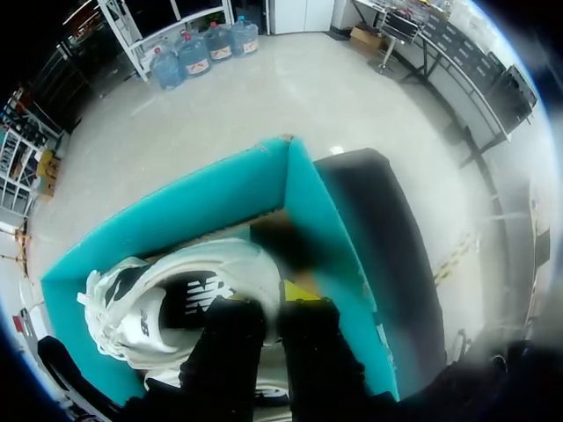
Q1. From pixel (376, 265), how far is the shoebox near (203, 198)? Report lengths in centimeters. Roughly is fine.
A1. It's about 24 cm.

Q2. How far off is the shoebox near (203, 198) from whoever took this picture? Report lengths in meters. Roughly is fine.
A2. About 0.14 m from the camera.

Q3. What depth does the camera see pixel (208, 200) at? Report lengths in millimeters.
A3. 143 mm or so.

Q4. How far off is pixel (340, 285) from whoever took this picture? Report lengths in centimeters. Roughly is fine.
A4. 14 cm, roughly.

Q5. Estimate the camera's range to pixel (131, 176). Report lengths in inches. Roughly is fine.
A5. It's 45 in away.

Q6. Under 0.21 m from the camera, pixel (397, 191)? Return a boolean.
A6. false

